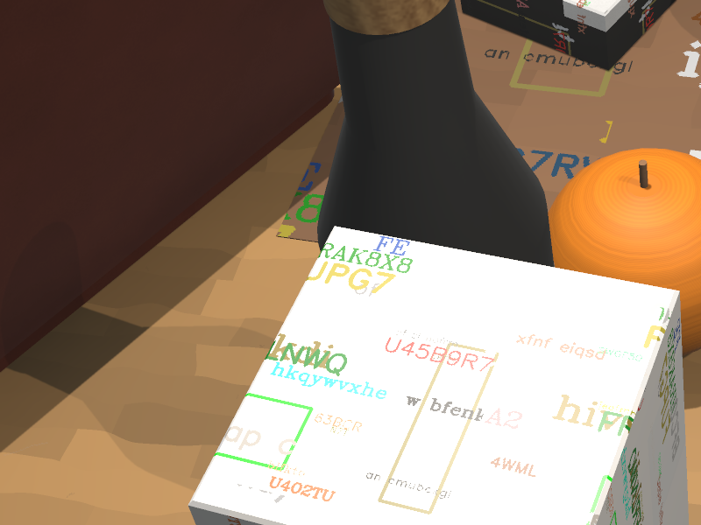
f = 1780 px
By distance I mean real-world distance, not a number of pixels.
Quick check: how far is pixel [385, 480] from pixel [525, 241]? Roughly is fine.
Answer:
14 centimeters.
How far is pixel [281, 409] away from pixel [145, 188]? Roughly is fine.
Answer:
31 centimeters.
For this image, determine the depth of pixel [281, 409]. Roughly is fine.
Answer:
33 centimeters.
how much further back is pixel [145, 188] compared to pixel [557, 447]
Roughly is fine.
Answer:
31 centimeters.
Let me know how far beyond pixel [385, 480] pixel [120, 127] sits along the viewing direction. Roughly is fine.
Answer:
27 centimeters.
Taking depth into account, what's the distance between pixel [420, 241] and pixel [557, 447]? Roughly is fine.
Answer:
12 centimeters.
does pixel [525, 241] sit further than 21 centimeters away from the lens
Reply YES or NO.
Answer:
YES.
